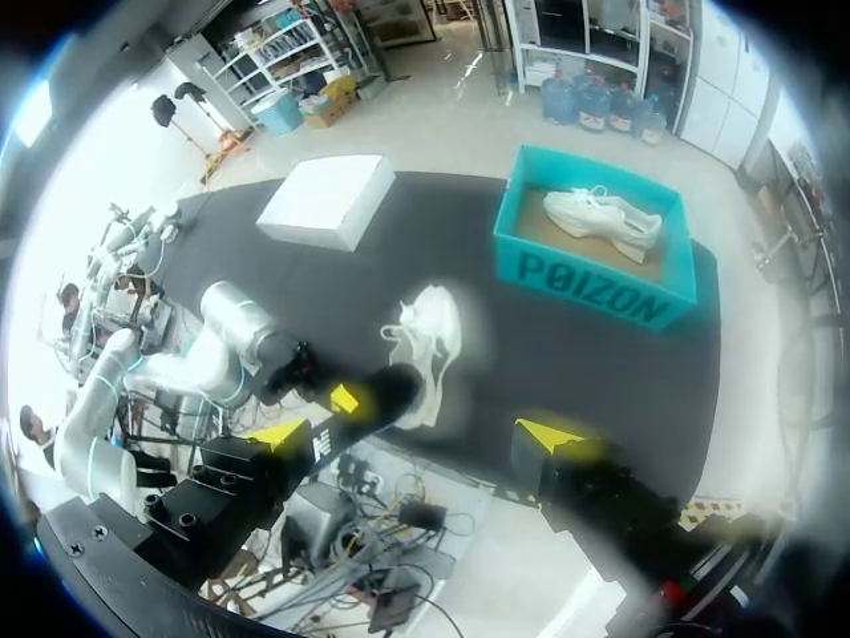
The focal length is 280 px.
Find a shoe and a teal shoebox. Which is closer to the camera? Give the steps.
Shoe: pixel (426, 335), depth ≈ 51.6 cm
Teal shoebox: pixel (586, 271), depth ≈ 41.4 cm
Compare the depths: 41.4 < 51.6
Closer to the camera: teal shoebox
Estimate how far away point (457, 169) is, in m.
1.720
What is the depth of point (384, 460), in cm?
114.6
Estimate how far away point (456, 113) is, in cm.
198.8
